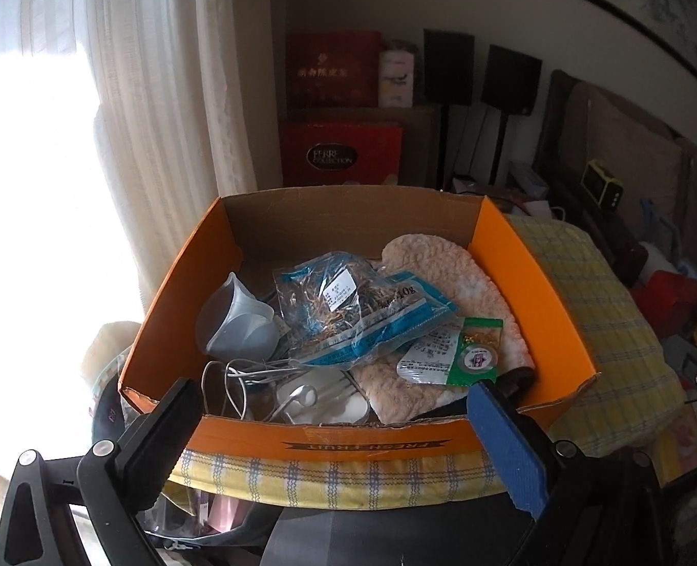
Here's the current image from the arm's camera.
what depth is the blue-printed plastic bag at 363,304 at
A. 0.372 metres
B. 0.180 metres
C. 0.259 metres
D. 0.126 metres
C
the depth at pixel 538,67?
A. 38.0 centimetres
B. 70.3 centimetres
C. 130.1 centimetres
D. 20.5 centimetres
B
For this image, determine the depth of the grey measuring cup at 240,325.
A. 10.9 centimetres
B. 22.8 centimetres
B
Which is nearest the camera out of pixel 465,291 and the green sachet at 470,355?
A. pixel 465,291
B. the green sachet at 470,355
B
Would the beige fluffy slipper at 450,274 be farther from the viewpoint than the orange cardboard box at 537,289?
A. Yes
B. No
A
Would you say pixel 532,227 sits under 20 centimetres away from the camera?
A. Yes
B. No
B
